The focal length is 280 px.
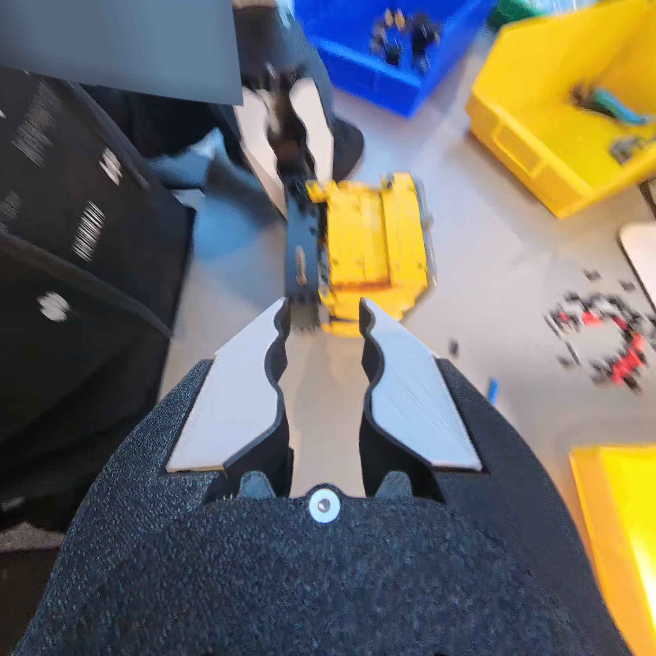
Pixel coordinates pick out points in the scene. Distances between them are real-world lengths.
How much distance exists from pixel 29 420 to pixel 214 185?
29.5 cm

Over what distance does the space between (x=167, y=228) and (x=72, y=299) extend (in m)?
0.126

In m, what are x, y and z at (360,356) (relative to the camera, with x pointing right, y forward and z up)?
(0.032, 0.273, -0.029)

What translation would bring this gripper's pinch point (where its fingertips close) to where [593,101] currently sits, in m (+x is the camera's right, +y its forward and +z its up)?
(0.403, 0.265, 0.329)

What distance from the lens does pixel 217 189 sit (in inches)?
13.52

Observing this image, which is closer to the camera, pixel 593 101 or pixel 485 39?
pixel 593 101

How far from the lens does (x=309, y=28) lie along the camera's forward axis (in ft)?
1.318

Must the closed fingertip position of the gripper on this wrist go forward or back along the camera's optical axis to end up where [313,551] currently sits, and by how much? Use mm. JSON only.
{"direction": "back", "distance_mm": 107}

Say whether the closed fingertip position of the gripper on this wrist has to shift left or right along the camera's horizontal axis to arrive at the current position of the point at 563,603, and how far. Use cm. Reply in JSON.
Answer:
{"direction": "right", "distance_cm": 3.7}

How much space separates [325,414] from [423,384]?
18.2cm

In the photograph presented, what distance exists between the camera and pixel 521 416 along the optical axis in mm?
258

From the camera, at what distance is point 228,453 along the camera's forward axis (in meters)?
0.065

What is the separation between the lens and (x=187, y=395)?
0.079 metres

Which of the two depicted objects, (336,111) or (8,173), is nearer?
(8,173)

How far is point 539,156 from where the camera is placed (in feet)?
1.045

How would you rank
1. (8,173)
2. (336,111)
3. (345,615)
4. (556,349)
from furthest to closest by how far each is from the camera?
(336,111) > (556,349) > (8,173) > (345,615)

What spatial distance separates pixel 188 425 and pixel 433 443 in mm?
62

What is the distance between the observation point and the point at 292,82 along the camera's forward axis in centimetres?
22.8

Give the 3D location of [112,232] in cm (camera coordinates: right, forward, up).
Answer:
(-17.0, 21.8, 7.5)

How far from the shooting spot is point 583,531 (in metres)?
0.227

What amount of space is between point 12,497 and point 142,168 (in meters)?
0.294

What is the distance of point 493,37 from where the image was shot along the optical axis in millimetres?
496

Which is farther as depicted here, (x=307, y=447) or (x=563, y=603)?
(x=307, y=447)

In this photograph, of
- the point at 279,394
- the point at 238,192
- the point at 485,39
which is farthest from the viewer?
the point at 485,39

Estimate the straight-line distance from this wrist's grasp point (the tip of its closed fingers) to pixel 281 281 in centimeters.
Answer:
16.0

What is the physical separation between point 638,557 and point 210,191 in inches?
19.56

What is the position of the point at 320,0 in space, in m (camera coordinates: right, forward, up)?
(-0.010, 0.397, 0.473)
